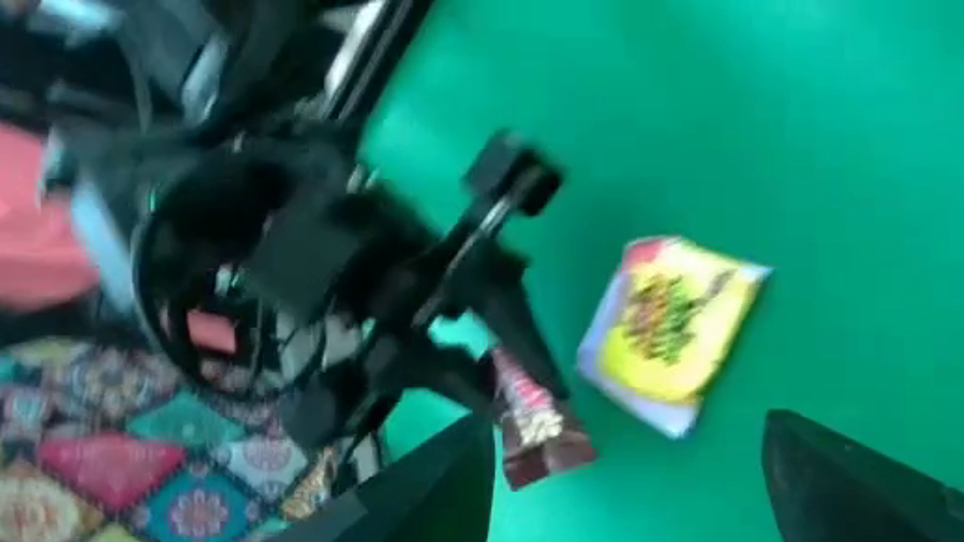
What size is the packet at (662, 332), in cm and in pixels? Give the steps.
True size ≈ 8.3 cm
Opposite edges: (624, 408), (704, 249)
Size in the image = √((704 - 624)² + (408 - 249)²) = 178 px
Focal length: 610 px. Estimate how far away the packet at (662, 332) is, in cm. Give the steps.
Distance = focal length × true size / size in the image = 610 × 8.3 / 178 = 28.4 cm
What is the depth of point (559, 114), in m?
0.378
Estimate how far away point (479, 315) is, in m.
0.280
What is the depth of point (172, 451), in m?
2.087
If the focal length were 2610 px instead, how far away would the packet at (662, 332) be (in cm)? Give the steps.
Distance = focal length × true size / size in the image = 2610 × 8.3 / 178 = 121.7 cm
